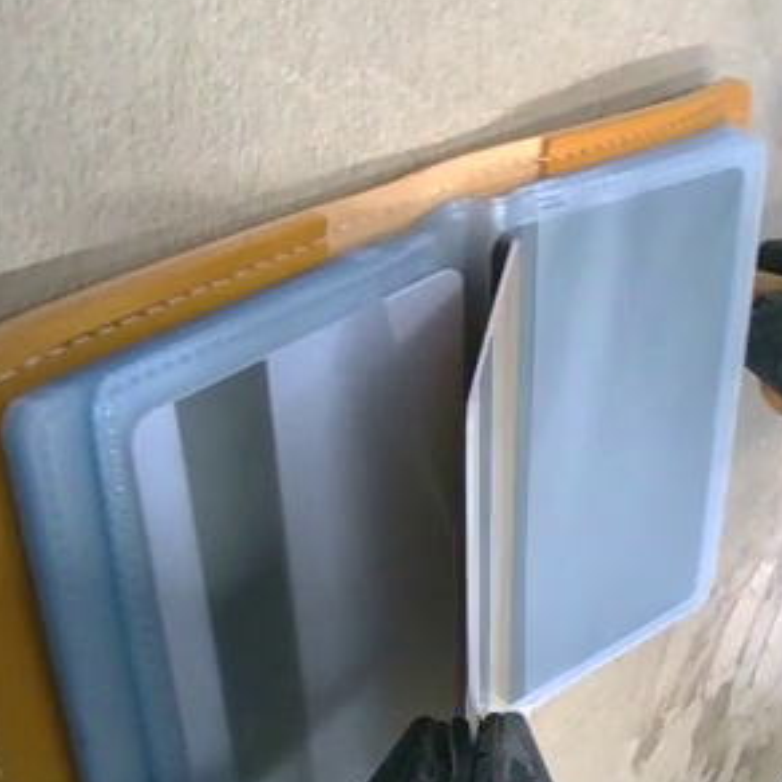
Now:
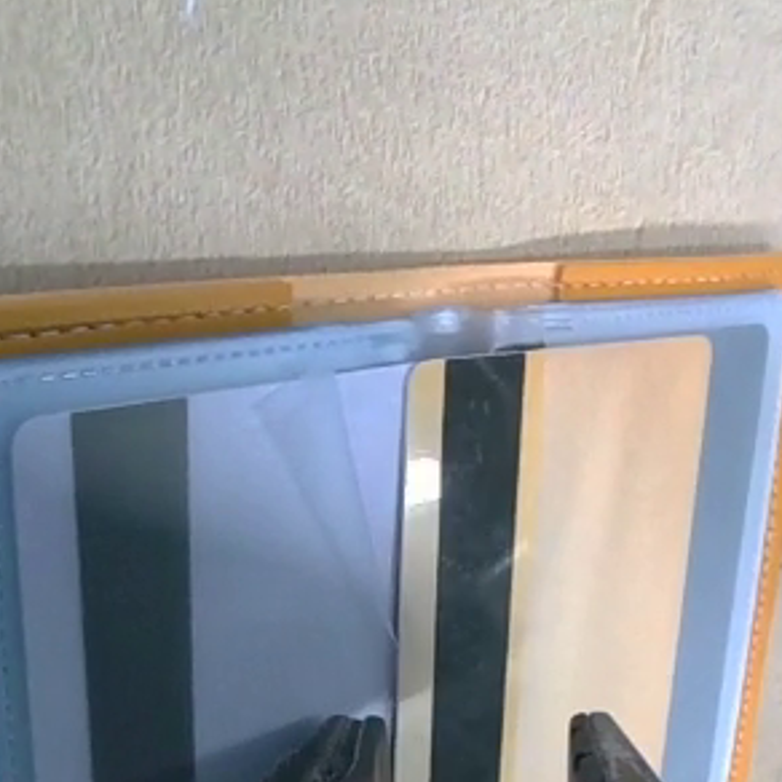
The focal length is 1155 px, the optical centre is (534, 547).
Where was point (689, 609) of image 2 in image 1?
[631, 481]
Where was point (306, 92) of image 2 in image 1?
out of view
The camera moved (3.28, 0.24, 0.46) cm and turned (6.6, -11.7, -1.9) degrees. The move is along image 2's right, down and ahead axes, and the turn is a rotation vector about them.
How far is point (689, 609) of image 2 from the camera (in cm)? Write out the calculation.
In image 1: (631, 481)
Lens distortion: small
Without the rotation = (631, 481) rotated by (-6.6, 11.7, 1.9) degrees = (876, 622)
Shift in x = 876 − 689 = 187 px
Pixels from centre = 876 − 534 = 342 px
Depth = (focal length × move right − pixels from centre × move ahead) ÷ shift = (1155 × 3.28 − 342 × 0.46) ÷ 187 = (3788.4 − 157.32) ÷ 187 = 3631.08 ÷ 187 = 19.4 cm
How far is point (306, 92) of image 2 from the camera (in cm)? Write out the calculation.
In image 1: out of view, so can't triangulate
Estimated depth ≈ 12.9 cm
